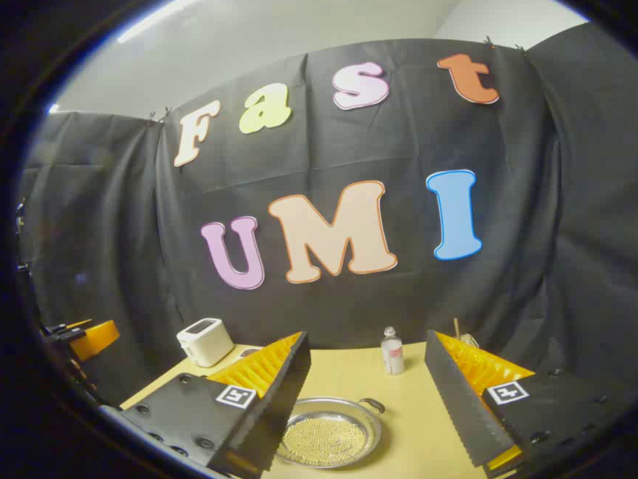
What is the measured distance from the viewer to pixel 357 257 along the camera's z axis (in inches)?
29.72

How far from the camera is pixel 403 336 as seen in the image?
0.755 m

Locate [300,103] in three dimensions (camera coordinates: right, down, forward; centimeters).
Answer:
(-9.5, -55.7, 72.2)

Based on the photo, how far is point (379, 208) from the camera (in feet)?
2.355

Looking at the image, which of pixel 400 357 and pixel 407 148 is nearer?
pixel 400 357

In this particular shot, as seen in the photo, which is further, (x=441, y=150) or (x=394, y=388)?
(x=441, y=150)

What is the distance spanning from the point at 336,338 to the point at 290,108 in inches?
38.88

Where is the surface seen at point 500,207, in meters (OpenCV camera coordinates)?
(0.601, -0.126, 0.601)

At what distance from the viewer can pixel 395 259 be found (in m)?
0.727

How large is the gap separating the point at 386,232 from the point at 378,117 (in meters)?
0.456

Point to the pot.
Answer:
(329, 434)

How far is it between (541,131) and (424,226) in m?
0.651

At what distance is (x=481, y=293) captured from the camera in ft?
2.145

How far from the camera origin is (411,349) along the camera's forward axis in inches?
27.84

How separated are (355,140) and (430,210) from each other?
0.368 meters

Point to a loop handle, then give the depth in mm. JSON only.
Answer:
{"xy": [373, 404], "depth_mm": 448}

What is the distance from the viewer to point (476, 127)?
0.589 m

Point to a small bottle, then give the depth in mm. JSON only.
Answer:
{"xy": [393, 349], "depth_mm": 571}

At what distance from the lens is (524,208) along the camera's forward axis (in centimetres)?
55.3
